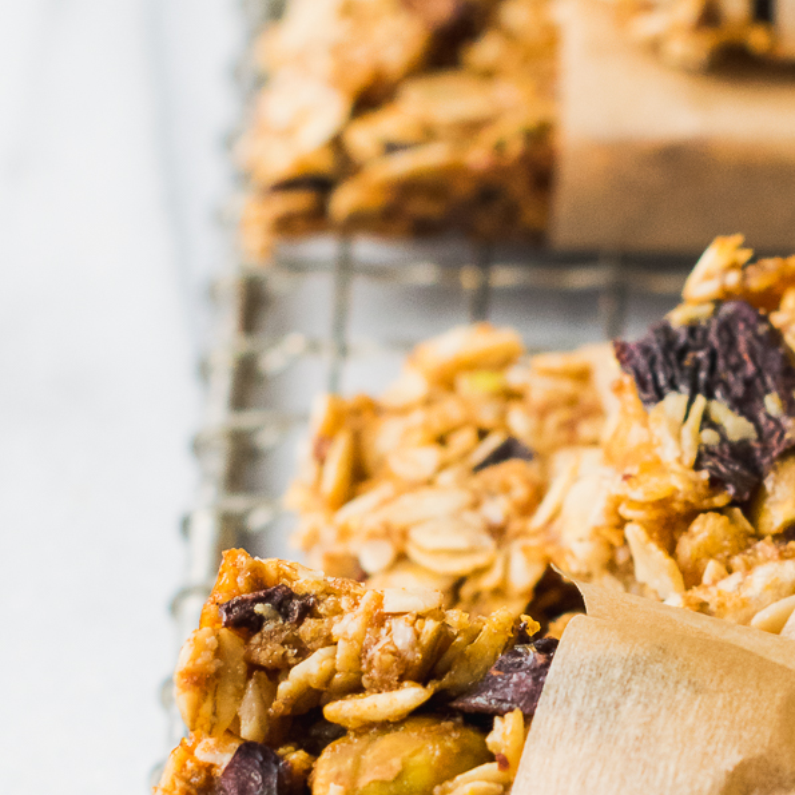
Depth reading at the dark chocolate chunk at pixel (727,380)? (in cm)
Depth: 23.5 cm.

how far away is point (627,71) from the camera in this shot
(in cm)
The depth is 29.3 cm.

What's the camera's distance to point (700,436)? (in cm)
Its depth is about 23.2 cm.

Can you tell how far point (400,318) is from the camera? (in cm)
About 30.9 cm.

